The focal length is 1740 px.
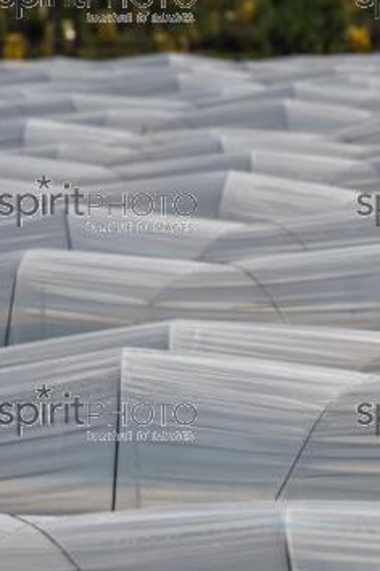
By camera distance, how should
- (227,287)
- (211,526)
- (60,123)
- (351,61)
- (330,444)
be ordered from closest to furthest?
(211,526)
(330,444)
(227,287)
(60,123)
(351,61)

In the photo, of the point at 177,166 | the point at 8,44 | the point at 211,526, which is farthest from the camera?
the point at 8,44

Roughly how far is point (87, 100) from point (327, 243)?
47.3 ft

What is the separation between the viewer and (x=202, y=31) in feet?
164

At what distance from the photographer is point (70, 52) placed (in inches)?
1905

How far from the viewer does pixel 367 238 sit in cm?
1902

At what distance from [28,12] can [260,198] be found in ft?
91.3

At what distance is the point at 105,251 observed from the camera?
19558 millimetres

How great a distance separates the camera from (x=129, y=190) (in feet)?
71.2

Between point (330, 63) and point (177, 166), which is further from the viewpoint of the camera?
point (330, 63)

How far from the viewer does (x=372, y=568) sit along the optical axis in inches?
389

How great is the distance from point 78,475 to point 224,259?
6.94 m

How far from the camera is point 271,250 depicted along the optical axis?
1921cm

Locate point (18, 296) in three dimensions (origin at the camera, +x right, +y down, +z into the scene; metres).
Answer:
(-1.72, 0.11, 17.43)

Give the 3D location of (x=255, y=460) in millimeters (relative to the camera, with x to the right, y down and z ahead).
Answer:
(467, 1259, 12536)

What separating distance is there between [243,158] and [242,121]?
6.03 m

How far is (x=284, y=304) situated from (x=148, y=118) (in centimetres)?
1379

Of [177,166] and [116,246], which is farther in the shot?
[177,166]

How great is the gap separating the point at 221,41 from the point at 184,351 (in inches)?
1382

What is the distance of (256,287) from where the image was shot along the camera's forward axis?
17.2m

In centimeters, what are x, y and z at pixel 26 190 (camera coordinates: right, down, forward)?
(-209, -121, 2215)

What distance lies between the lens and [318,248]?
1901cm

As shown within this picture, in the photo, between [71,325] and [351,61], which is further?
[351,61]
